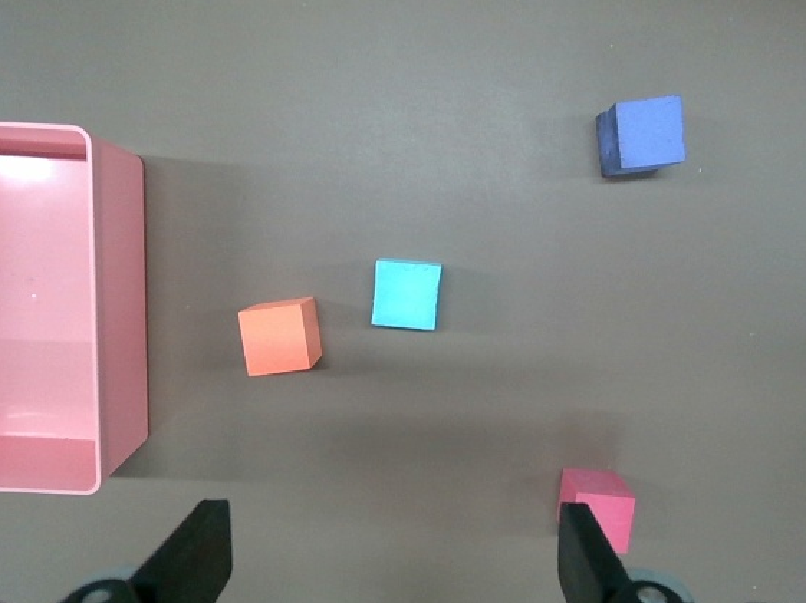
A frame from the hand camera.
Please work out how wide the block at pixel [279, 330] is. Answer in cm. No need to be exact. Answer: 7
